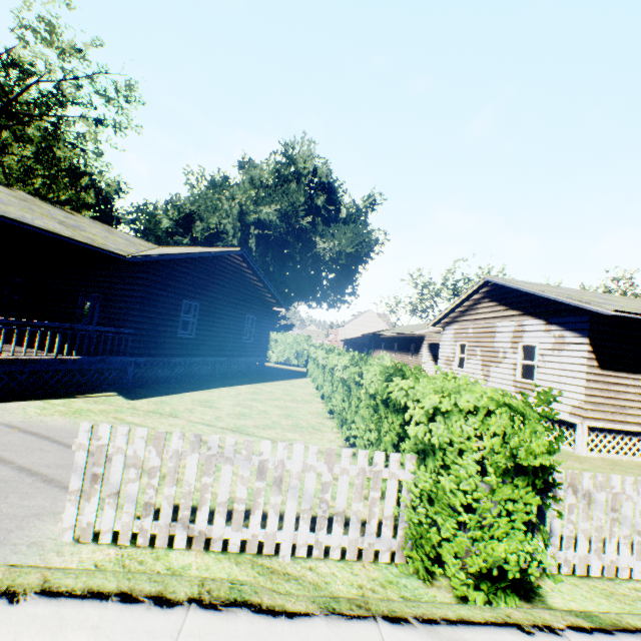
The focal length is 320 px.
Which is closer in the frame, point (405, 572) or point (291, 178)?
point (405, 572)

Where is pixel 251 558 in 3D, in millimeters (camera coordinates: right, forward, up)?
(-769, 3592, -2666)

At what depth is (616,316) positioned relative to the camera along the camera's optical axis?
1020cm

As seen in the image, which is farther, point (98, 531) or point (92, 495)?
point (98, 531)

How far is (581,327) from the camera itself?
10703 millimetres

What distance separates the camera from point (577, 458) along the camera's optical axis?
32.0 ft

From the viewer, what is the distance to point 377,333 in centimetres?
4238

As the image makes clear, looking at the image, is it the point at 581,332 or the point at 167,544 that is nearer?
the point at 167,544

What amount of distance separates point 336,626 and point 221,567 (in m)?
1.34

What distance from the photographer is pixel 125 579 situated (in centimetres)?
295

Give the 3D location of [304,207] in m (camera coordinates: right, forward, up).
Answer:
(-2.01, 41.59, 14.62)

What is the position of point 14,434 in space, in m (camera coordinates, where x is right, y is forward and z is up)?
(-5.88, 6.16, -2.18)

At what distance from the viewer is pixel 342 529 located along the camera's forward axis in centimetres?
369

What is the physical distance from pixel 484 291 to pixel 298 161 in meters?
34.8

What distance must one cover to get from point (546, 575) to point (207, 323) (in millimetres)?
14447

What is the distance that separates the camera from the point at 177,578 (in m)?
3.04

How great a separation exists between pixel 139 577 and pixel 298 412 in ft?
27.0

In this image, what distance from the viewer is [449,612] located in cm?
305

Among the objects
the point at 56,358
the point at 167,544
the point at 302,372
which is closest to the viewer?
the point at 167,544

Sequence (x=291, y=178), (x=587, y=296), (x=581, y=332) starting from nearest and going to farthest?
(x=581, y=332)
(x=587, y=296)
(x=291, y=178)

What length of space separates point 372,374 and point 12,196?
12.6 m

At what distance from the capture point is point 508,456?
10.8 feet

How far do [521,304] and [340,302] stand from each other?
33232 millimetres
